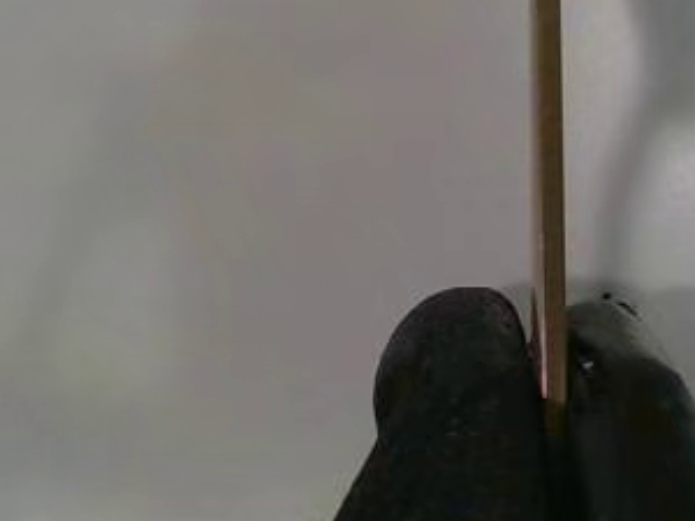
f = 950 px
Q1. How far from the camera would you say pixel x=406, y=214 is?
Options: 12.0 cm | 23.5 cm
A1. 12.0 cm

Q2. What's the camera depth reading for pixel x=436, y=239?
Options: 22.6 cm | 11.7 cm | 84.5 cm | 43.7 cm
A2. 11.7 cm

Q3. For this image, determine the depth of pixel x=642, y=65.
Options: 5.7 cm | 22.1 cm | 11.2 cm
A3. 11.2 cm

Q4. Pixel x=360, y=223 is how far from the camera?
Options: 12.3 cm | 6.3 cm | 3.2 cm | 1.7 cm
A4. 12.3 cm

Q5. Could you estimate how far pixel x=422, y=114 is from the camera?
Options: 28.1 cm | 12.3 cm | 18.6 cm
A5. 12.3 cm

Q6. Checking: how far is pixel x=642, y=65 from pixel x=406, y=214?
Options: 16.5 cm | 3.5 cm | 35.9 cm | 7.5 cm
A6. 3.5 cm

Q7. How far from the camera would you say pixel x=540, y=385 is?
Options: 4.9 cm | 8.5 cm
A7. 8.5 cm

Q8. what is distance of pixel x=552, y=415 to the camera
Options: 16.9 cm | 7.8 cm
A8. 7.8 cm

